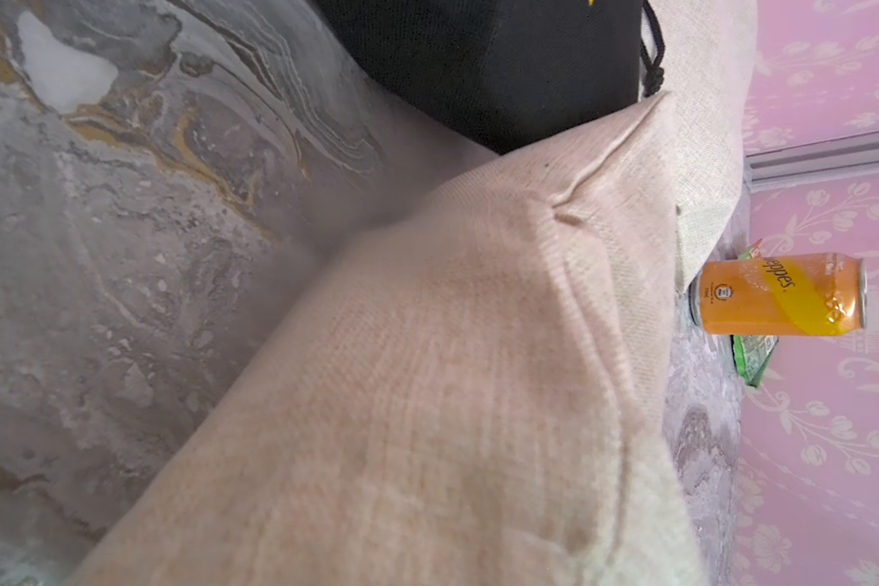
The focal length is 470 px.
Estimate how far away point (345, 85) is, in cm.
17.1
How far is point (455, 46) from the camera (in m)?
0.140
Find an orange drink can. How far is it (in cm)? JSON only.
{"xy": [779, 294], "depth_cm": 39.1}
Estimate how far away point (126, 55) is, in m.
0.123
